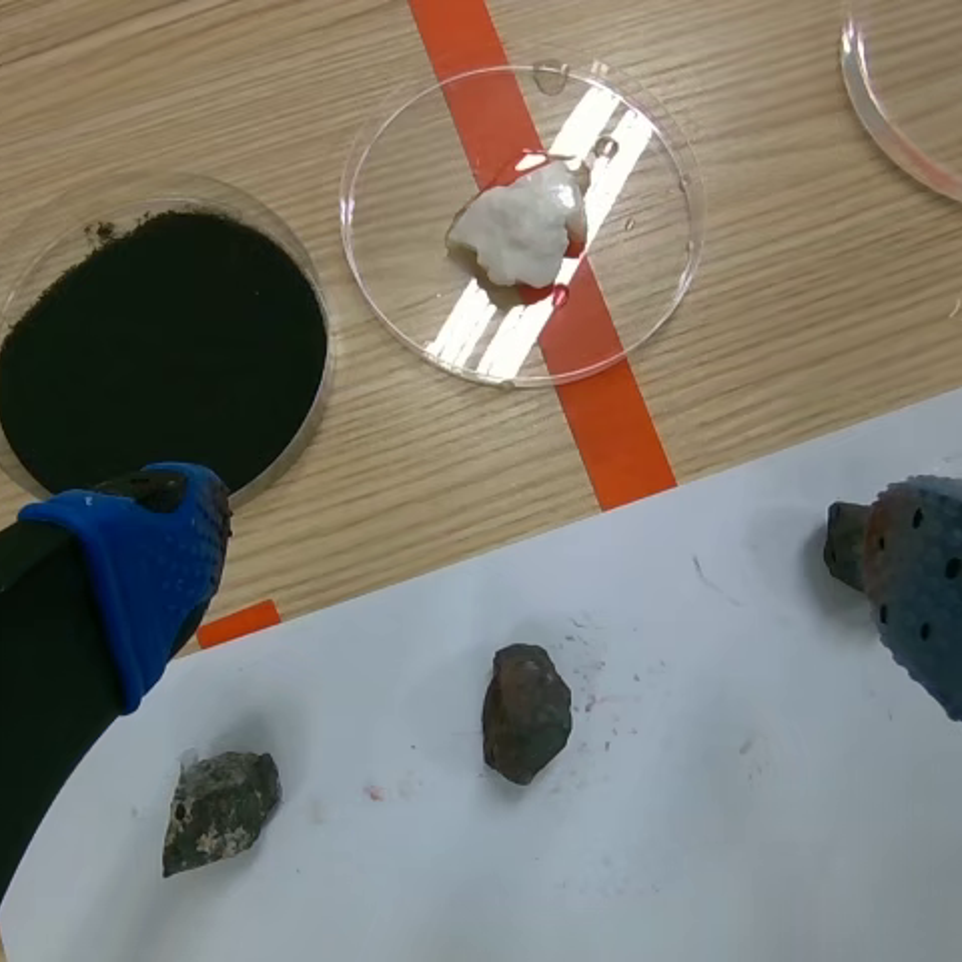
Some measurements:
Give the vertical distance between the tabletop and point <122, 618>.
Its height is 99 mm.
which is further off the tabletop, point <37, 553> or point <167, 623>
It's point <37, 553>.
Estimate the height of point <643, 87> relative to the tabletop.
Its height is 0 mm.
